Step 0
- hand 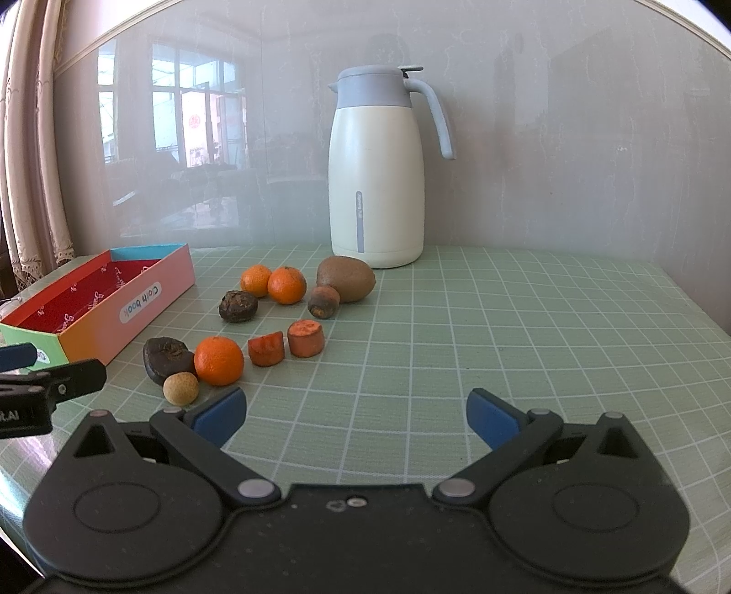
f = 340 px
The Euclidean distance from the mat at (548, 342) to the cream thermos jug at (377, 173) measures eleven inches.
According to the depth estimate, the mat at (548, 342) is eleven inches from the camera.
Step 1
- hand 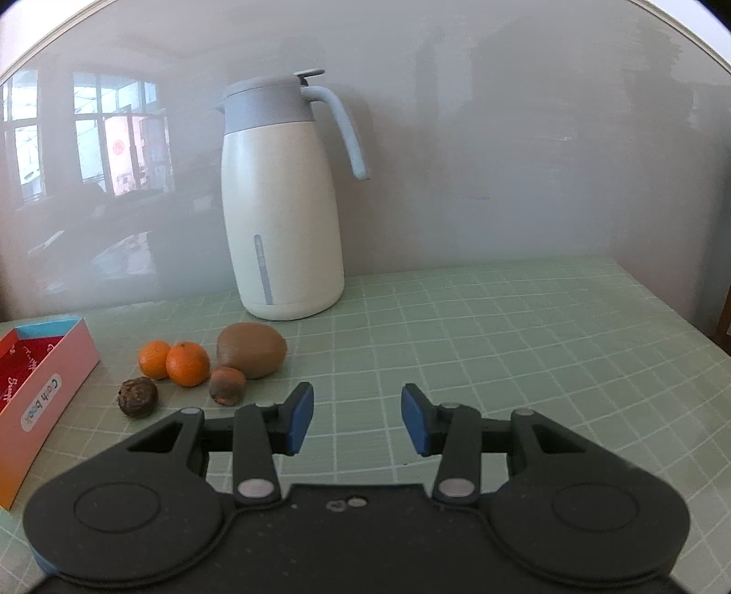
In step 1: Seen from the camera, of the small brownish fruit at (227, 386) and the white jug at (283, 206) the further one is the white jug.
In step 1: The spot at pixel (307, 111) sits twelve inches from the camera.
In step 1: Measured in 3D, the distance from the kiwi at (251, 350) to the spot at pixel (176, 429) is eight inches.
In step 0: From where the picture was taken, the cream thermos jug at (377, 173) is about fifteen inches away.
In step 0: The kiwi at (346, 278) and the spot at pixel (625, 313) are thirteen inches apart.
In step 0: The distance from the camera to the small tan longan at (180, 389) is nine inches.
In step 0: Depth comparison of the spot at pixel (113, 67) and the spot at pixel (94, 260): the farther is the spot at pixel (113, 67).
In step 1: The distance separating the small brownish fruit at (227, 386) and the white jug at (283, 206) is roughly seven inches.
